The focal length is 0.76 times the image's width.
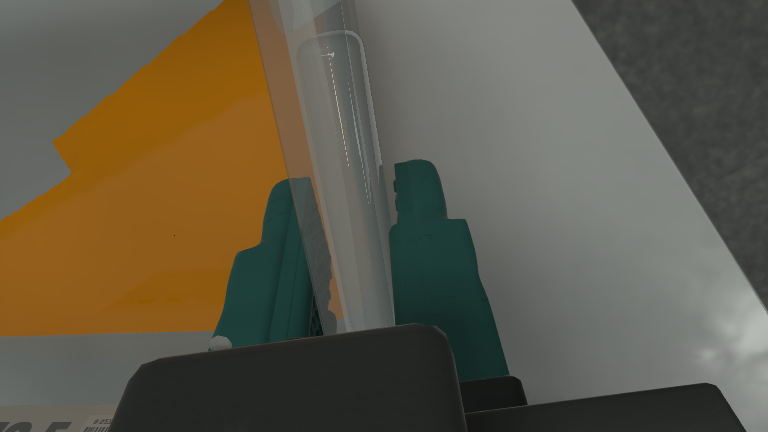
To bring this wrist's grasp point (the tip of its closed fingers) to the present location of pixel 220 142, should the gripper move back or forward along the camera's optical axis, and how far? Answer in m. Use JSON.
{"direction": "forward", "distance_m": 0.103}

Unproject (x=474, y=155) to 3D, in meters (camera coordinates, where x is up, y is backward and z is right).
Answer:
(0.035, -0.338, 0.052)

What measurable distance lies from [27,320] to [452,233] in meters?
0.297

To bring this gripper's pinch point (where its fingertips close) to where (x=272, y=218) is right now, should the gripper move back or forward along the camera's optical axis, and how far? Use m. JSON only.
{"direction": "back", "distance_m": 0.023}

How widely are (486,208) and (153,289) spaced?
0.625 feet

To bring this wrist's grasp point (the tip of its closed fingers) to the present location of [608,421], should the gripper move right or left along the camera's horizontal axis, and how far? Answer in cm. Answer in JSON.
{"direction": "right", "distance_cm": 3.2}

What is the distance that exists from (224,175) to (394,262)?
170 mm

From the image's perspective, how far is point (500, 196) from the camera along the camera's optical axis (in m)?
0.346

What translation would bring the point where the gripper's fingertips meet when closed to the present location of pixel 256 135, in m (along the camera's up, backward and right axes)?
(0.035, -0.099, -0.050)

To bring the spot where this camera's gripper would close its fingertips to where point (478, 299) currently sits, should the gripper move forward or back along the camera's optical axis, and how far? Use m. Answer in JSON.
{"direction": "back", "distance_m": 0.056}

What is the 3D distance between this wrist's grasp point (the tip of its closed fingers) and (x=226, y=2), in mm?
130

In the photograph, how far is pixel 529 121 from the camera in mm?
325

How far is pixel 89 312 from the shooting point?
31.3 centimetres

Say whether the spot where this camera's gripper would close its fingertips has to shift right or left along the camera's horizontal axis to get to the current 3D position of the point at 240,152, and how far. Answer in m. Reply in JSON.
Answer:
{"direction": "left", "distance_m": 0.058}

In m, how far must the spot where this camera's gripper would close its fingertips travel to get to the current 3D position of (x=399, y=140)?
0.188

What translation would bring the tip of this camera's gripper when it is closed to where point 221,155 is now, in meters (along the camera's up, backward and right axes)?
(0.026, -0.106, -0.067)

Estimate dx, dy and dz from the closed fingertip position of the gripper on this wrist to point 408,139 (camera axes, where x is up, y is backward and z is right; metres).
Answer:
(0.044, -0.182, 0.020)

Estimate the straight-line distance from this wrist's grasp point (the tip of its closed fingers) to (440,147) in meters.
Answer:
0.189

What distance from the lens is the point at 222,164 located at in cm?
26.6

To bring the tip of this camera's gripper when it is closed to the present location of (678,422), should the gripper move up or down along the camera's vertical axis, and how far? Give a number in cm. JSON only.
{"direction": "down", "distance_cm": 2.4}
